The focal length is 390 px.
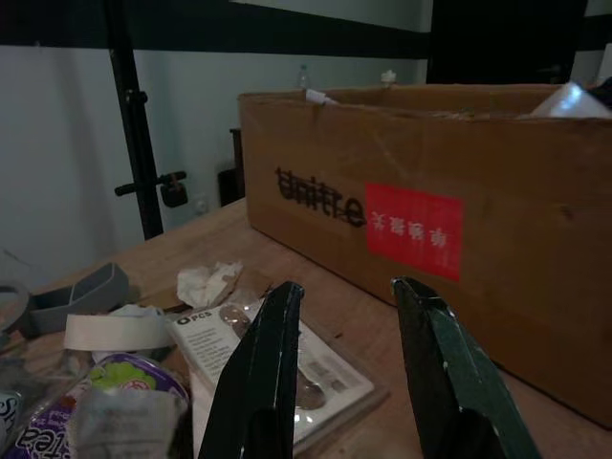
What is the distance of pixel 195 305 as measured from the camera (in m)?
0.352

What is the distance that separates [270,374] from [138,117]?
3.516ft

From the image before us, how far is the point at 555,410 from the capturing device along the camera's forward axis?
0.254 m

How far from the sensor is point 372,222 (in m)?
0.347

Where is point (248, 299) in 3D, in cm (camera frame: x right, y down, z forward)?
(-5.5, 6.5, 33.9)

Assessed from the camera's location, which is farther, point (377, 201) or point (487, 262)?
point (377, 201)

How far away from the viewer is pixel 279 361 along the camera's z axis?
74 mm

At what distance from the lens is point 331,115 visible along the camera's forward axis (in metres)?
0.346

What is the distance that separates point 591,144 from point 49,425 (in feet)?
1.010

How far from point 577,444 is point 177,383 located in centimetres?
24.1

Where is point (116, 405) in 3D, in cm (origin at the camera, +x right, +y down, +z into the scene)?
(-7.9, 7.3, 15.5)

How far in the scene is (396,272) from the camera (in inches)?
13.42

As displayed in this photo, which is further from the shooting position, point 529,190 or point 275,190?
point 275,190

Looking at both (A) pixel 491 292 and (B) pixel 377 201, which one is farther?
(B) pixel 377 201

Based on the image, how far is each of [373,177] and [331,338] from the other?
0.453 feet

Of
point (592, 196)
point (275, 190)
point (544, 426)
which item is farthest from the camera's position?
point (275, 190)

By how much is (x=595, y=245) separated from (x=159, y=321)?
0.283 meters

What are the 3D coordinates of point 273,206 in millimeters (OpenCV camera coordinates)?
(-45, -24, 475)

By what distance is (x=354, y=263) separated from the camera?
382 mm

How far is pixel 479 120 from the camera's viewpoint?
24.5 centimetres

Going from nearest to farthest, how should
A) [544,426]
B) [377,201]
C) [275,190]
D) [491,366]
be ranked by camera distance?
[491,366], [544,426], [377,201], [275,190]

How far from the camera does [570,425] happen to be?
245mm

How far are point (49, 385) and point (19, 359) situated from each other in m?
0.074
